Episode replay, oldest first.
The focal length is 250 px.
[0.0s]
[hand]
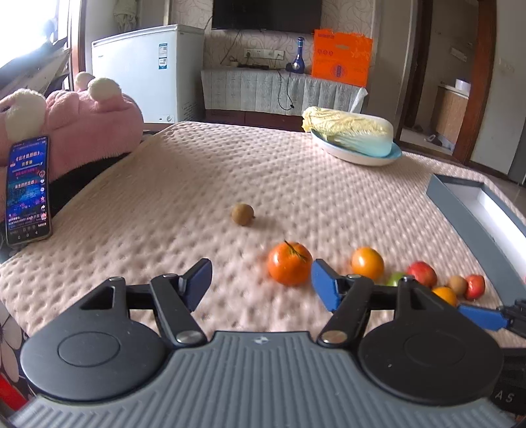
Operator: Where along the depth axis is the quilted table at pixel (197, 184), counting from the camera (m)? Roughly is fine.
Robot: roughly 0.34 metres
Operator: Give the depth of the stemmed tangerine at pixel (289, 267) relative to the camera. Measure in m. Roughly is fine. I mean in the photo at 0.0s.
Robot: roughly 0.20 metres
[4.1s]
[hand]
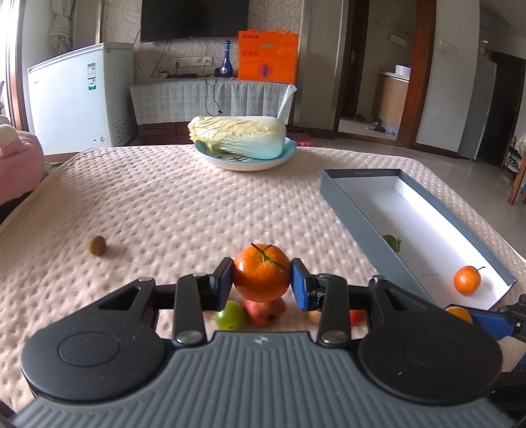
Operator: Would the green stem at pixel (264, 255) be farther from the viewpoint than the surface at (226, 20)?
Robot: no
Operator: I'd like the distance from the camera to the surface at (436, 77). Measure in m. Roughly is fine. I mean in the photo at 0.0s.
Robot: roughly 2.51 metres
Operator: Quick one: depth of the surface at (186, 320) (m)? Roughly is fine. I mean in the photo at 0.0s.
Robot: roughly 0.07 metres
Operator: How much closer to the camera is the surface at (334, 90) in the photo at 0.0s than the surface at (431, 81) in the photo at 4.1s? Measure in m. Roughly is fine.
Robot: 0.34 metres
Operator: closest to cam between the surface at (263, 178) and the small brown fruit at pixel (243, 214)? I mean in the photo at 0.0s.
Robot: the small brown fruit at pixel (243, 214)
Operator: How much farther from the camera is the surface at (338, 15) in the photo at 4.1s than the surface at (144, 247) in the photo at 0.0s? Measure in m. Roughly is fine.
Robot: 1.36 metres
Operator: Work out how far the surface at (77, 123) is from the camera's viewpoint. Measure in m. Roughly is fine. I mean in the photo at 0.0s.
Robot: roughly 0.29 metres
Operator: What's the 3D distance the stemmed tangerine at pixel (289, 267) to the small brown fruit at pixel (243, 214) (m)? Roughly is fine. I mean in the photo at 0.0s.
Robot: roughly 0.09 metres
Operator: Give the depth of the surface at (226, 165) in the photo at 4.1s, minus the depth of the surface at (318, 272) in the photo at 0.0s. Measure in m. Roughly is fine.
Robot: 0.29 metres
